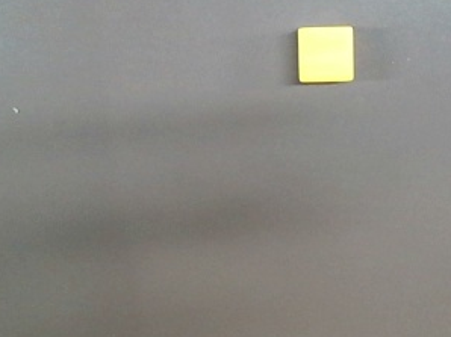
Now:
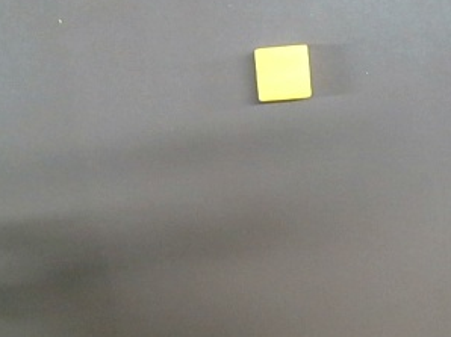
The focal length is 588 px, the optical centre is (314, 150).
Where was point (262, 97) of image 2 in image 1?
[303, 78]
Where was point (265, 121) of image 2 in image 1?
[303, 103]
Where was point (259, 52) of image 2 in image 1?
[303, 31]
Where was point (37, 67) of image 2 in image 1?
[69, 33]
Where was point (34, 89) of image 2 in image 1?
[64, 57]
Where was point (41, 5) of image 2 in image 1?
out of view
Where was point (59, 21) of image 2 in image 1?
out of view
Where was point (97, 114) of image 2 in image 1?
[128, 85]
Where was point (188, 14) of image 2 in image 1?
out of view
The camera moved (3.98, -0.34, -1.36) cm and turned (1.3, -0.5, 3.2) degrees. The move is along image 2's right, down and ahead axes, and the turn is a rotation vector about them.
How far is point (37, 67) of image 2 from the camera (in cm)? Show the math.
In image 1: (69, 33)
Lens distortion: small
With the camera's turn undone = (69, 33) rotated by (-1.3, 0.5, -3.2) degrees = (70, 61)
Shift in x = 70 - 37 = 33 px
Pixels from centre = 70 - 314 = -244 px
Depth = (focal length * move right - pixels from centre * move ahead) / shift = (588 * 3.98 - (-244) * (-1.36)) / 33 = (2340.24 - 331.84) / 33 = 2008.4 / 33 = 60.9 cm
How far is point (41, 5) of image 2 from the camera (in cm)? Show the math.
In image 1: out of view, so can't triangulate
Depth by eye: about 58.9 cm
